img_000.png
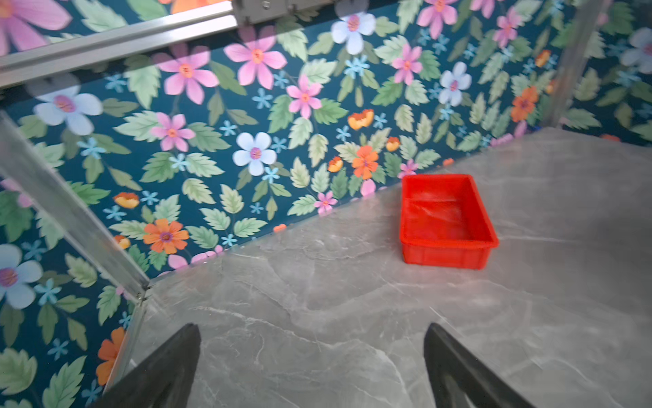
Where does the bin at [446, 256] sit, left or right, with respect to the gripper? right
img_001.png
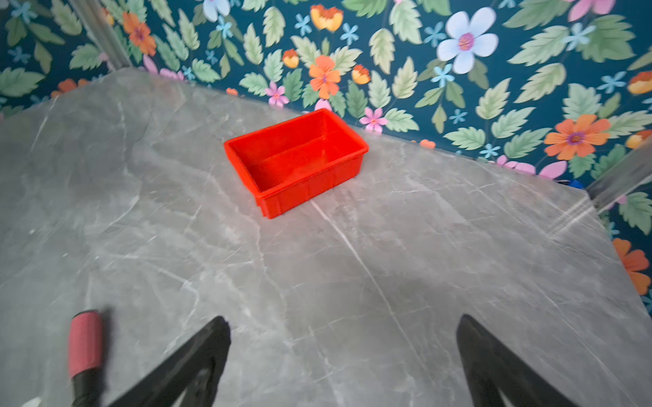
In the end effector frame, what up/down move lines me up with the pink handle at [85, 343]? 5.2 inches down
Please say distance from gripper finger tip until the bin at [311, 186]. 10.7 inches
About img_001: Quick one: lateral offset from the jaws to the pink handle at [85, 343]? 9.6 inches left
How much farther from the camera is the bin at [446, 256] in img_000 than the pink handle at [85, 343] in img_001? 5.6 inches
